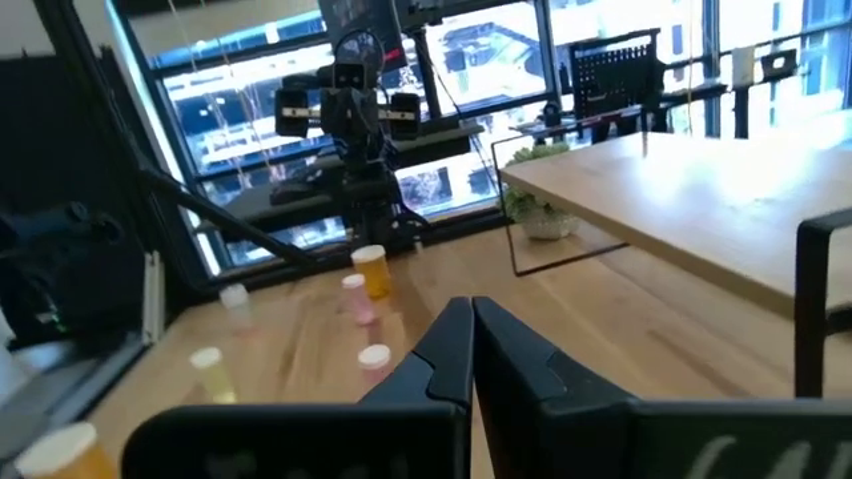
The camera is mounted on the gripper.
Assuming they are the same real size, which would fill less of this camera's frame, the white cap @ (374, 357) or the pink bottle @ (360, 304)? Answer: the pink bottle
Assuming identical actual sizes, which would cover fewer pixels: the pink bottle @ (360, 304) or the white cap @ (374, 357)? Answer: the pink bottle
